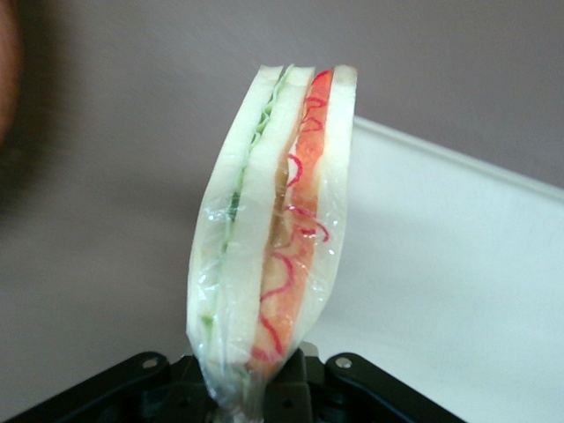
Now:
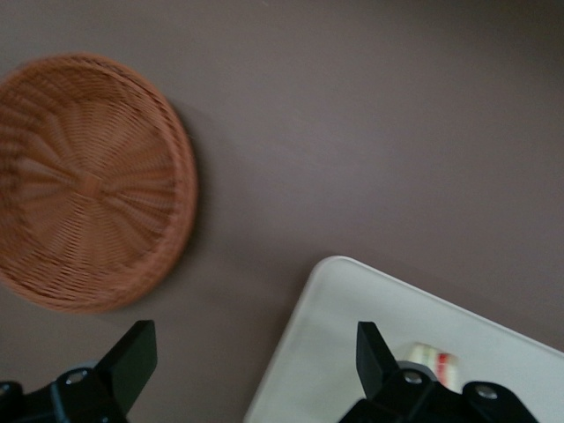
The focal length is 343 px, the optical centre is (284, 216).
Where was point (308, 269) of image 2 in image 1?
hidden
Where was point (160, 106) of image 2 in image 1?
out of view
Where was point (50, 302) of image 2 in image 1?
out of view
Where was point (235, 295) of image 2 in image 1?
[148, 208]
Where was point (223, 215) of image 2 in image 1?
[99, 63]
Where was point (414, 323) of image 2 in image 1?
[440, 216]
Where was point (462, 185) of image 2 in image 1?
out of view
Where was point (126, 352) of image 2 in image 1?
on the gripper
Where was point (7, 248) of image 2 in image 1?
out of view
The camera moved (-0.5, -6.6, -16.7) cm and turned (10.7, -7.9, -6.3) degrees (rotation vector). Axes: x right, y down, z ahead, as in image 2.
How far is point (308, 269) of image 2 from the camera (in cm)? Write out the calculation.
Same point in image 1: hidden, so can't triangulate
Estimated depth ≈ 41.0 cm
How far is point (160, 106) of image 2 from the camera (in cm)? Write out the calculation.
Same point in image 1: out of view, so can't triangulate
Estimated depth ≈ 36.7 cm
